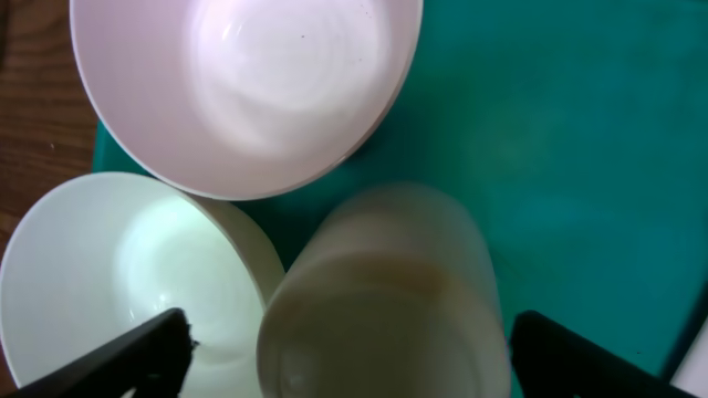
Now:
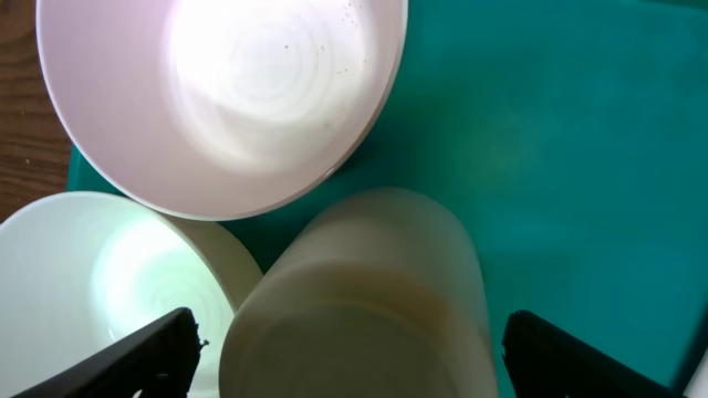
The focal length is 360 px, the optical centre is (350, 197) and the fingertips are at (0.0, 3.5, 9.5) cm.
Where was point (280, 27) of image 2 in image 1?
[297, 17]
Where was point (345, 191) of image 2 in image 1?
[359, 184]
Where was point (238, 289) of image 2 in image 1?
[260, 269]
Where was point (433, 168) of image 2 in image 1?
[442, 159]
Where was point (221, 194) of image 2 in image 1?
[240, 176]
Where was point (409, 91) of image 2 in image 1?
[420, 82]
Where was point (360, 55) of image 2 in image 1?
[374, 45]
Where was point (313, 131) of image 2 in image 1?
[327, 118]
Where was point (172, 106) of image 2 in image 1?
[192, 93]
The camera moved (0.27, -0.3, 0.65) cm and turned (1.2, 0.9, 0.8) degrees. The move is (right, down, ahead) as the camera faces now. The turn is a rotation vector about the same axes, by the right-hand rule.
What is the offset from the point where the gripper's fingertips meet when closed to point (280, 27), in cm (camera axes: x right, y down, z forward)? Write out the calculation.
Match in image 1: (297, 17)
Lens distortion: small
Corrected for the turn = (297, 17) rotated by (-1.2, -0.9, -0.8) degrees = (289, 27)
Shift in x = 289 - 280 = 9 px, too small to triangulate
Depth by eye ≈ 14.1 cm
Right of the camera = (x - centre x) × depth / focal length = (280 - 350) × 14.1 / 360 = -2.7 cm
Down from the camera = (y - centre y) × depth / focal length = (27 - 197) × 14.1 / 360 = -6.7 cm
Offset = (right, down, depth) - fingertips = (-2.7, -6.7, 14.1) - (0.0, 3.5, 9.5) = (-2.7, -10.2, 4.6) cm
Is that point where the fingertips would close? no
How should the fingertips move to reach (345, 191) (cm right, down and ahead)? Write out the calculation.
Match in image 1: (359, 184)
Lens distortion: small
Corrected for the turn = (359, 184) rotated by (-1.2, -0.9, -0.8) degrees = (353, 191)
Shift in x = 353 - 345 = 8 px, too small to triangulate
Depth by eye ≈ 15.2 cm
Right of the camera = (x - centre x) × depth / focal length = (345 - 350) × 15.2 / 360 = -0.2 cm
Down from the camera = (y - centre y) × depth / focal length = (191 - 197) × 15.2 / 360 = -0.3 cm
Offset = (right, down, depth) - fingertips = (-0.2, -0.3, 15.2) - (0.0, 3.5, 9.5) = (-0.2, -3.8, 5.7) cm
Is that point where the fingertips would close? no
